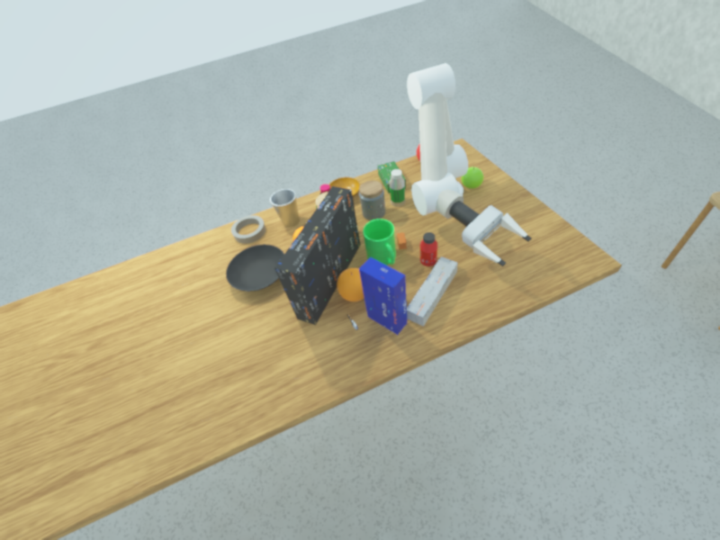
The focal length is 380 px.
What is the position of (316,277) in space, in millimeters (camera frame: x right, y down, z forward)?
(-101, 18, 876)

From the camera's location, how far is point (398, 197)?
115.5cm

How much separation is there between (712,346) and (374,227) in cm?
168.8

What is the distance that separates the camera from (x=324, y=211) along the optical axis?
0.90 m

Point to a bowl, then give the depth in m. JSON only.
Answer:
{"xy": [254, 267], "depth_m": 1.082}

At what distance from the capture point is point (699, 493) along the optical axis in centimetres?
133.3

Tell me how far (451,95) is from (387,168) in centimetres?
31.5

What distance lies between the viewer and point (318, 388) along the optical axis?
0.83m

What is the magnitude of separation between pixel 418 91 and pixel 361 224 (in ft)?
1.29

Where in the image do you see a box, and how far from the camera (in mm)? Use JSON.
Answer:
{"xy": [319, 255], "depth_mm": 867}

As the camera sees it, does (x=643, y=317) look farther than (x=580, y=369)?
Yes

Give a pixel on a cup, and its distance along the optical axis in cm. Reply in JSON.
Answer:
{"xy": [288, 210], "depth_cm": 112.0}

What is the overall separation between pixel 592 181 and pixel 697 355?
4.028 feet

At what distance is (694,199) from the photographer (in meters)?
2.23

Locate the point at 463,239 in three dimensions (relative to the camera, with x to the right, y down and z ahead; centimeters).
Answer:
(26.0, -7.5, 95.1)

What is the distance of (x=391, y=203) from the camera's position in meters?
1.20

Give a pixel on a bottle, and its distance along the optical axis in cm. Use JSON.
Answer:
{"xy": [397, 189], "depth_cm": 113.2}

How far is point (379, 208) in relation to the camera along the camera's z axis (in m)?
1.12

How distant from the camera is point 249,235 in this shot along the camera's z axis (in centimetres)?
114.3

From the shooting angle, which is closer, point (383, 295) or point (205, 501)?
point (383, 295)

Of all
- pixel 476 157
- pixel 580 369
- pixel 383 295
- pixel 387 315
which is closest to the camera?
pixel 383 295
